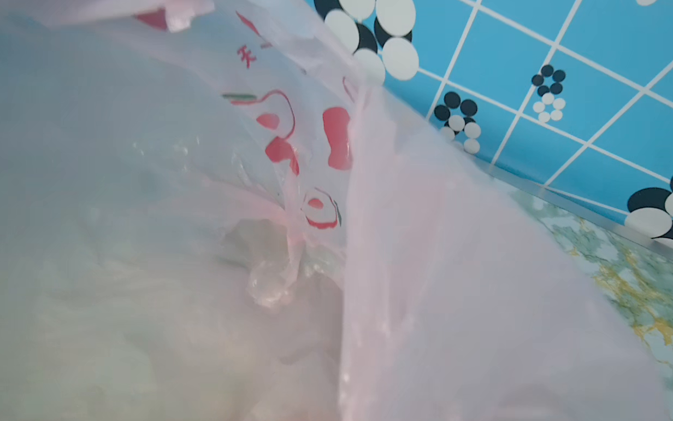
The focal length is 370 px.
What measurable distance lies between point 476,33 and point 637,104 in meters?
0.198

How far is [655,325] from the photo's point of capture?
1.243ft

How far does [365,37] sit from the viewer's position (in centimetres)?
52.4

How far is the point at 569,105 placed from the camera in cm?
42.7

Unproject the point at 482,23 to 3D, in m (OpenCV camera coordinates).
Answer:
(0.172, -0.202, 0.427)

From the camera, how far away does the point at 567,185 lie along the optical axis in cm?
49.2

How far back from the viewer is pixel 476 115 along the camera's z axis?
504mm

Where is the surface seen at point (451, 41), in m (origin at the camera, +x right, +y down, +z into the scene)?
(0.146, -0.194, 0.460)

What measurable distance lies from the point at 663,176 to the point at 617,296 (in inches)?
6.08

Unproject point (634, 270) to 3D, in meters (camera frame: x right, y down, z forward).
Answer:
(0.383, 0.073, 0.418)

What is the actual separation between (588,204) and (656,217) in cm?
8.6

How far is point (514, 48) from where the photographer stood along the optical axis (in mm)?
425

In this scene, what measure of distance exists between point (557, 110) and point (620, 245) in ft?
0.617

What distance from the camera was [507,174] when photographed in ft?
1.685

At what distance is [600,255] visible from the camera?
1.409ft

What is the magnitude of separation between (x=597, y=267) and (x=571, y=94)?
203mm

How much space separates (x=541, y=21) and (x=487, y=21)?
5.8 centimetres

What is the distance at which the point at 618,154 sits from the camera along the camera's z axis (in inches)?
16.83
